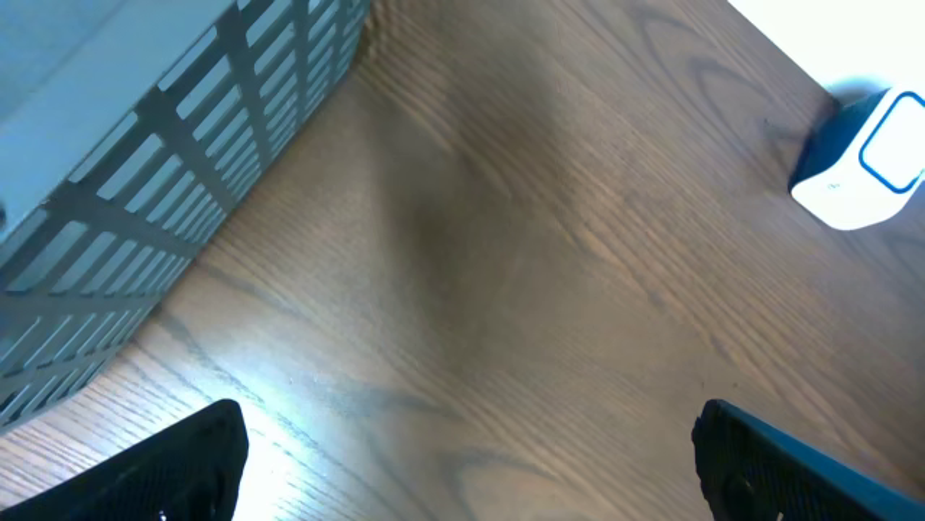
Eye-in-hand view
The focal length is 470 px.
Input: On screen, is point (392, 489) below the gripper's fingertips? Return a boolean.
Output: true
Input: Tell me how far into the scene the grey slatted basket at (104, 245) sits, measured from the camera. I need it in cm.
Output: 18.5 centimetres
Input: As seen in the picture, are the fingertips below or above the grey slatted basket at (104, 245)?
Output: below
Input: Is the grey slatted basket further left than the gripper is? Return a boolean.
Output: true
